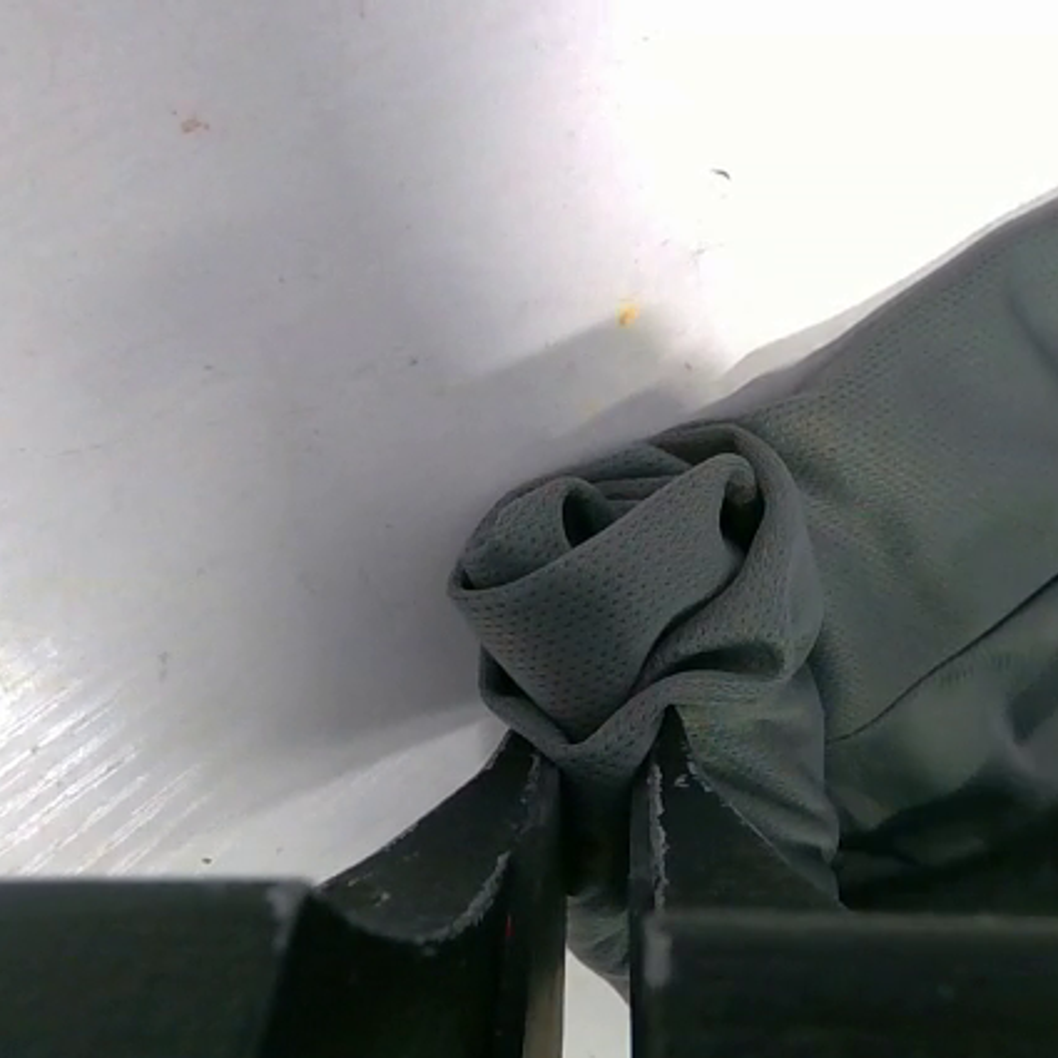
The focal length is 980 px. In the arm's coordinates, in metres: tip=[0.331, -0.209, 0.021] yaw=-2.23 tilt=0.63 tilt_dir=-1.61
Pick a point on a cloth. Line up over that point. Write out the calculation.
Cloth: at (934, 591)
Going straight down, the gripper lands at: (576, 679)
Error right in the image ~ 0.065 m
Error up in the image ~ 0.004 m
Image right, in the arm's axes = (cos(yaw), sin(yaw)) = (cos(-2.23), sin(-2.23)) = (-0.612, -0.790)
Image up, in the arm's axes = (-sin(yaw), cos(yaw)) = (0.790, -0.612)
Move = error right * image right + error up * image up = 0.065 * (-0.612, -0.790) + 0.004 * (0.790, -0.612) = (-0.037, -0.054) m
Target = tip + move = (0.331, -0.209) + (-0.037, -0.054) = (0.294, -0.263) m
Distance to move = sqrt((-0.037)**2 + (-0.054)**2) = 0.065 m
Lined up already (within 0.02 m)? 0.065 >= 0.02, so no
